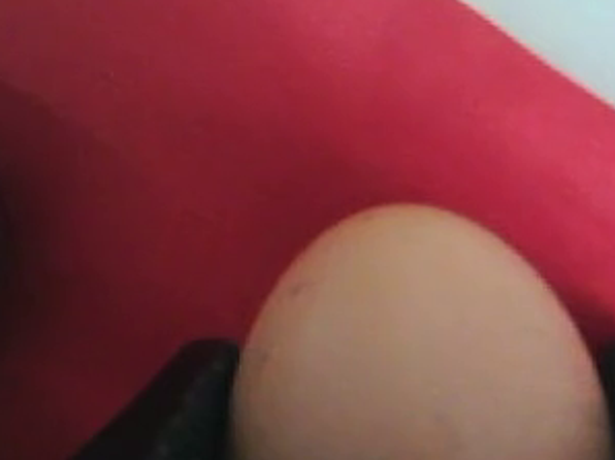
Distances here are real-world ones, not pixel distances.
spatial distance the spot at (362, 135) to the spot at (407, 147) = 0.6 cm.
measured depth of the spot at (89, 27) = 13.6 cm.
distance from camera to the spot at (444, 452) = 9.5 cm.
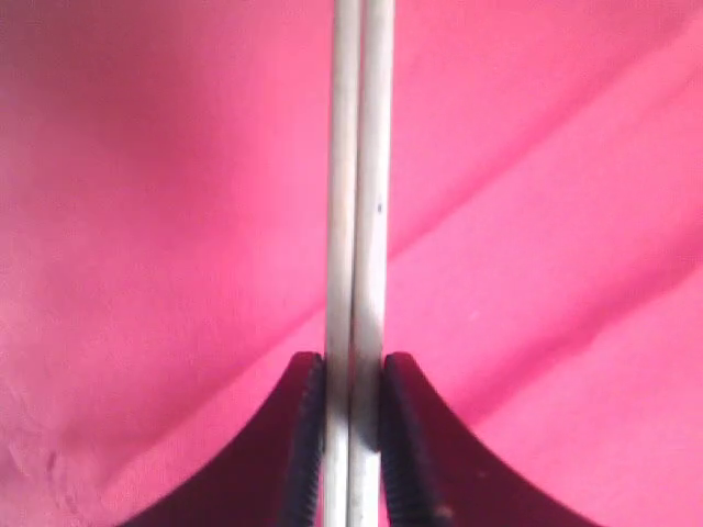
spatial distance the spot at (648, 176) to the red cloth at (166, 219) = 14.9 cm.
measured depth of the red cloth at (166, 219) = 16.2 cm.
distance from camera to the spot at (481, 161) = 16.7 cm.
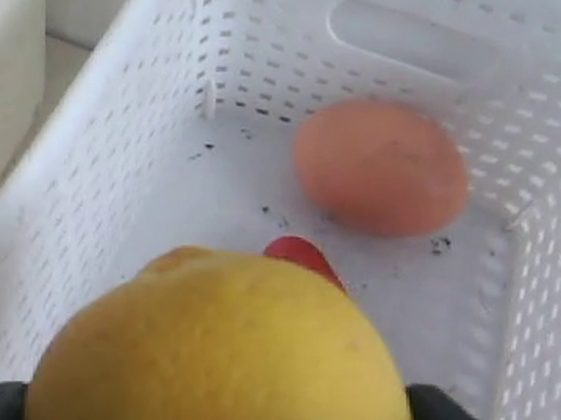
spatial distance the spot at (247, 224) to the spot at (355, 113) = 5.1 cm.
measured depth of the spot at (149, 113) = 22.7 cm.
distance from camera to the spot at (99, 220) = 21.6 cm.
